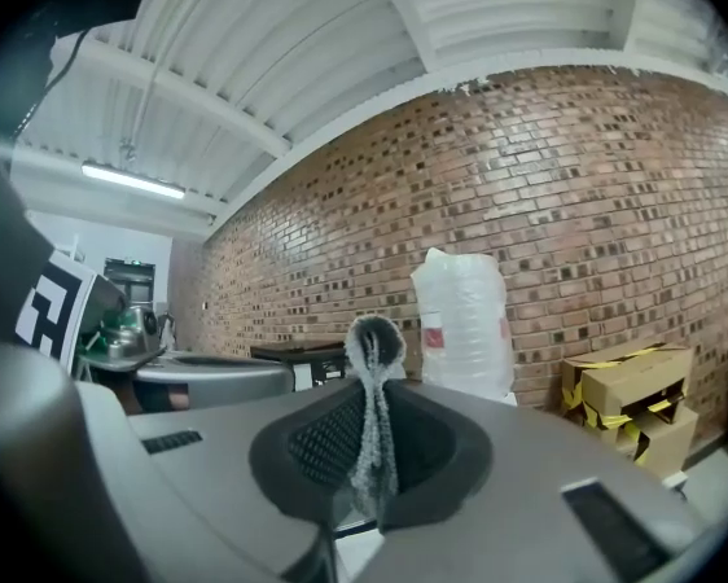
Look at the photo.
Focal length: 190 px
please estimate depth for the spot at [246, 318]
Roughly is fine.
1625 millimeters
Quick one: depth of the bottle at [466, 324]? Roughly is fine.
456 millimeters
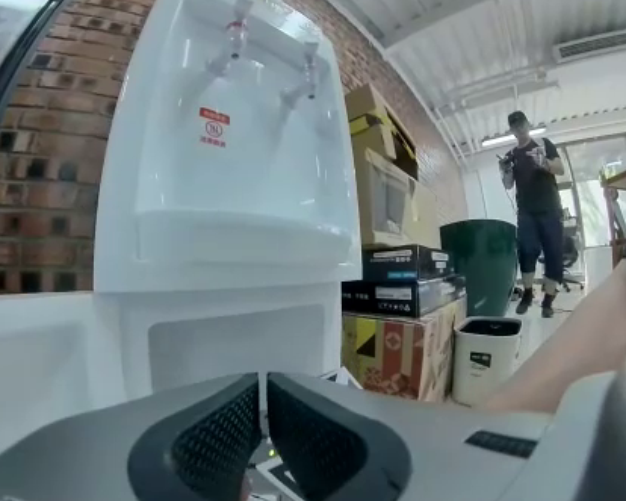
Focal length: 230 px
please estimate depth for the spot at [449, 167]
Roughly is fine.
3097 millimeters
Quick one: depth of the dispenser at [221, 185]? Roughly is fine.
188 millimeters
